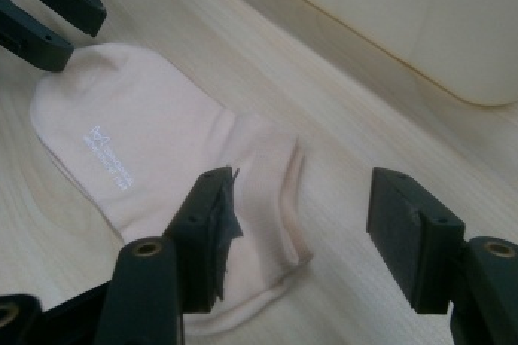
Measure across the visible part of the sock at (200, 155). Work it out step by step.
True size ≈ 9.2 cm
Edges: (111, 225), (253, 115)
Size in pixels = √((253 − 111)² + (225 − 115)²) = 180 px
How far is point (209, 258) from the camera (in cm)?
7.0
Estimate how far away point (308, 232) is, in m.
0.148
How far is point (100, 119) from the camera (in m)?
0.188
